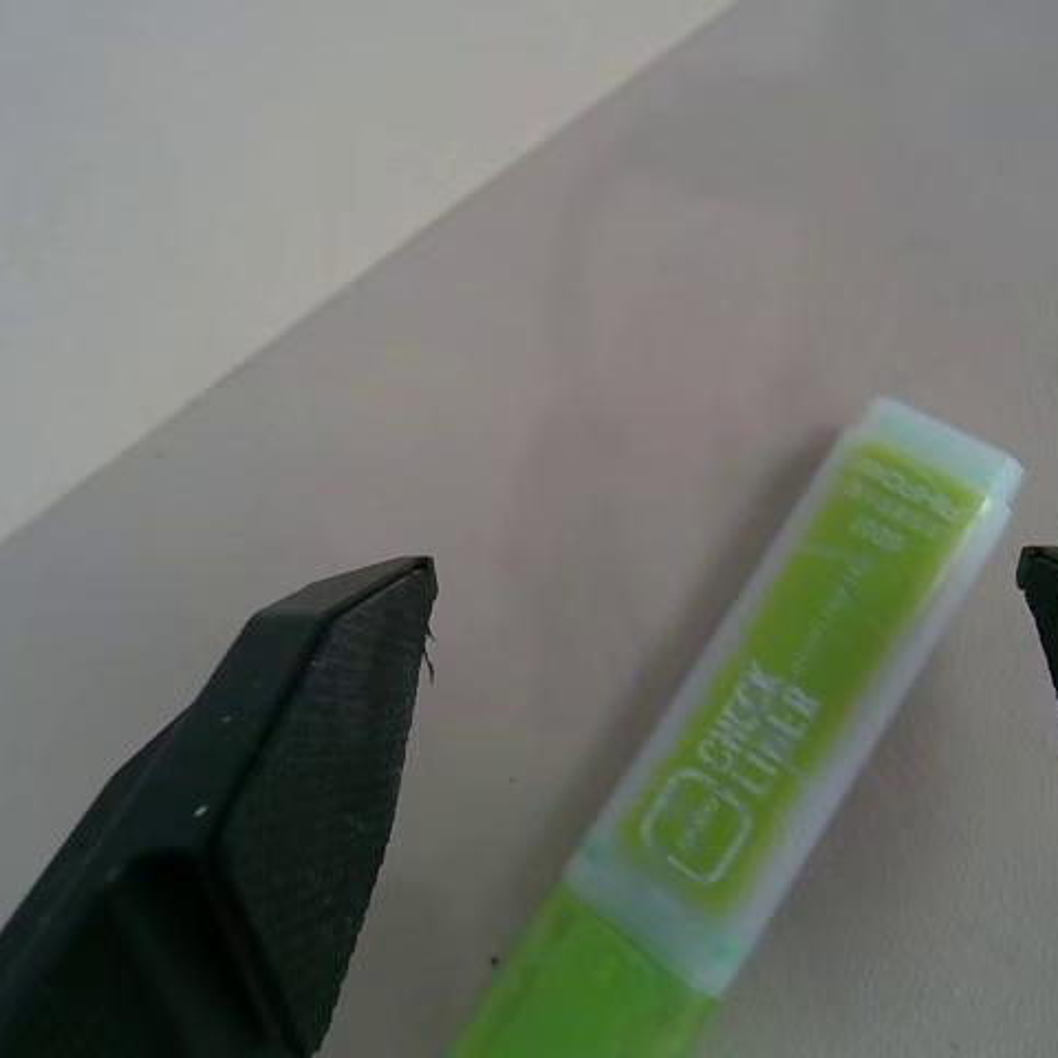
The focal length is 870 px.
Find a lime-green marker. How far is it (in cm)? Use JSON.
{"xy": [792, 772], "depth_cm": 10.9}
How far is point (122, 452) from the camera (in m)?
0.17
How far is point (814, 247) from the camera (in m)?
0.15
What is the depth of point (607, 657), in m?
0.13
